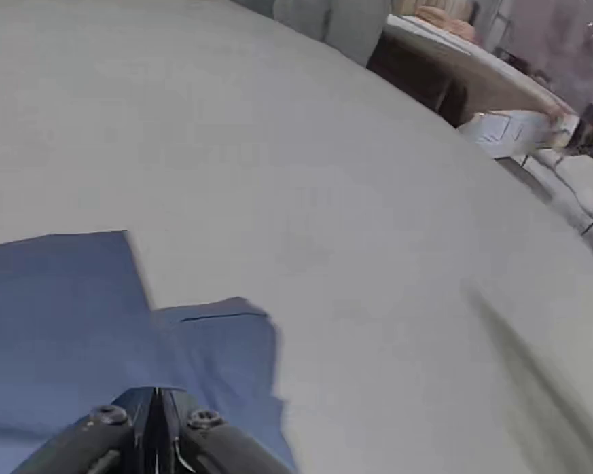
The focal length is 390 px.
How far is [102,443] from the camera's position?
6.8 centimetres

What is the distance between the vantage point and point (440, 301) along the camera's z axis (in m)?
0.253

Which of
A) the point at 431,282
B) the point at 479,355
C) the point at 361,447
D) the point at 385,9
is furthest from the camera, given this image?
the point at 385,9

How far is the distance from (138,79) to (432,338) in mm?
340

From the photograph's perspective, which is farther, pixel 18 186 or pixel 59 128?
pixel 59 128

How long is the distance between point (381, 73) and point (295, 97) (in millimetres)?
1391

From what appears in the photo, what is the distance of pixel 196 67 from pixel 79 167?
0.252 meters

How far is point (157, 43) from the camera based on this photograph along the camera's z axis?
1.474 feet

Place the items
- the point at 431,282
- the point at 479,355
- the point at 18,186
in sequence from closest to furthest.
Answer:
the point at 18,186 < the point at 479,355 < the point at 431,282

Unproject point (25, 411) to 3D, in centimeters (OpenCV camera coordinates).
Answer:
(-9.5, 6.8, 10.9)

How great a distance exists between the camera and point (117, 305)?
0.157 meters

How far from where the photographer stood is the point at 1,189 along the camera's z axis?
0.173 metres

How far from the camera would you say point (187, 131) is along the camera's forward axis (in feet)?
0.954

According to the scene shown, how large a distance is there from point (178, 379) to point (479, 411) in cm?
17.1

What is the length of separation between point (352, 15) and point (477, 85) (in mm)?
727

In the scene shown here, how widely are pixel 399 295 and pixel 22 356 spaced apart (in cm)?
21.0

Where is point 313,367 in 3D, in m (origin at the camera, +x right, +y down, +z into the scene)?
(0.010, 0.061, 0.179)

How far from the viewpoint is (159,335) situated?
15.6 cm

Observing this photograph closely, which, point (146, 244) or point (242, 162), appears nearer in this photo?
point (146, 244)

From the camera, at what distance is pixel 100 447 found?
66mm

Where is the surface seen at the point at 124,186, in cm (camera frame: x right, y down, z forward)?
(-10.2, -3.1, 21.5)

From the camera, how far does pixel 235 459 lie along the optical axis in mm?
71

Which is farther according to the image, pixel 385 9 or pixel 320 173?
pixel 385 9
